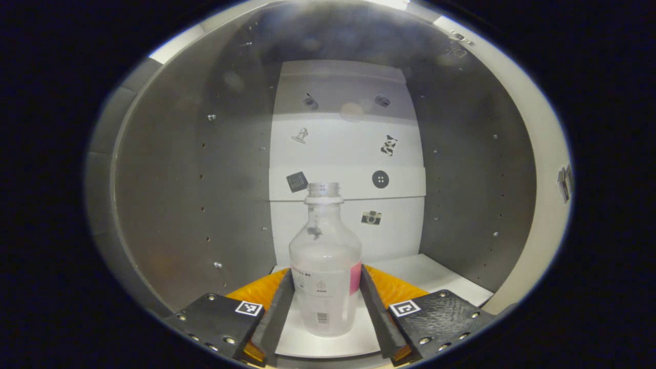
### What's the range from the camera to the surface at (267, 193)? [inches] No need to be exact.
It's roughly 13in from the lens.

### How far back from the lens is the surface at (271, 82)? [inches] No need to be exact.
Maybe 12in.

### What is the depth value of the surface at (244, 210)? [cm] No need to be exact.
Around 22cm.

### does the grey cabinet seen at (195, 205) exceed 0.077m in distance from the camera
yes

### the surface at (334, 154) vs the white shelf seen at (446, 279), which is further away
The farther one is the surface at (334, 154).

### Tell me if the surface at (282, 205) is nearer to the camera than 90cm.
yes

